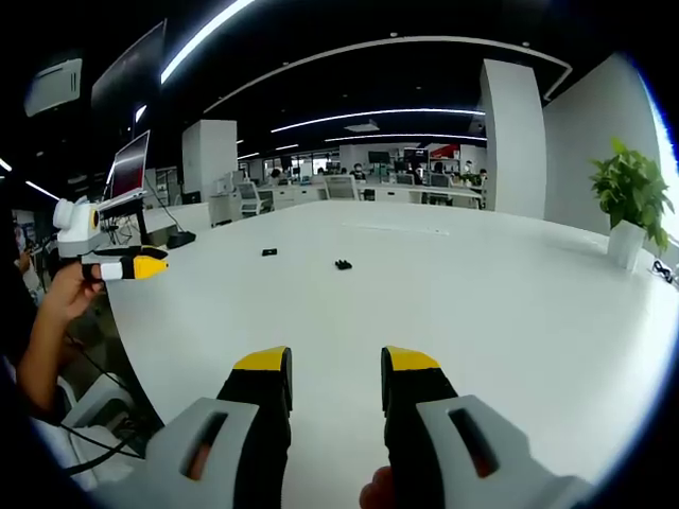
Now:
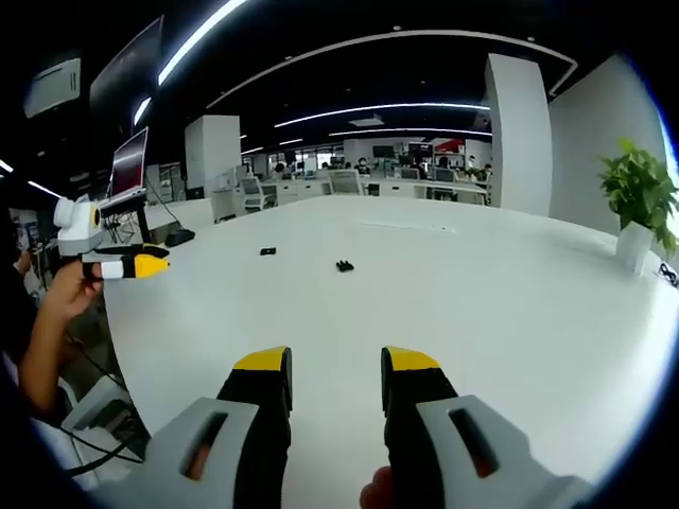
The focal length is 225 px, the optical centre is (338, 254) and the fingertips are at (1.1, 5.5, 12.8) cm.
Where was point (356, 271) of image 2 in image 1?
[354, 272]
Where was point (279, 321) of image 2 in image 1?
[278, 322]
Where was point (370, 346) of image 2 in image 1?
[369, 346]
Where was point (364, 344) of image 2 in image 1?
[363, 344]
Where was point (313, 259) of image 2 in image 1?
[312, 261]
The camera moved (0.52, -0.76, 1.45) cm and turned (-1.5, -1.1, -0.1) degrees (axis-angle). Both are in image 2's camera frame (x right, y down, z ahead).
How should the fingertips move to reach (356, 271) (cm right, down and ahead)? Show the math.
Match in image 1: (354, 272)
Lens distortion: small
Corrected for the turn = (354, 272) rotated by (1.5, 1.1, 0.1) degrees = (358, 266)
Disparity in y = 266 − 271 = -5 px, too small to triangulate
Depth ≈ 32.3 cm
Right of the camera = (x − centre x) × depth ÷ focal length = (356 − 338) × 32.3 ÷ 225 = 2.6 cm
Down from the camera = (y − centre y) × depth ÷ focal length = (271 − 254) × 32.3 ÷ 225 = 2.4 cm
From the fingertips = (right, down, depth) − fingertips = (2.6, 2.4, 32.3) − (1.1, 5.5, 12.8) = (1.5, -3.1, 19.5) cm
Is that point where the fingertips would close? no
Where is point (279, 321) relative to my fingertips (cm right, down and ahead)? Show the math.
Match in image 1: (278, 322)
Lens distortion: small
Corrected for the turn = (278, 322) rotated by (1.5, 1.1, 0.1) degrees = (283, 315)
Disparity in y = 315 − 321 = -6 px, too small to triangulate
Depth ≈ 22.2 cm
Right of the camera ≈ -6.2 cm
Down from the camera ≈ 7.1 cm
From the fingertips = (right, down, depth) − fingertips = (-6.2, 7.1, 22.2) − (1.1, 5.5, 12.8) = (-7.3, 1.6, 9.4) cm
Is that point where the fingertips would close? no
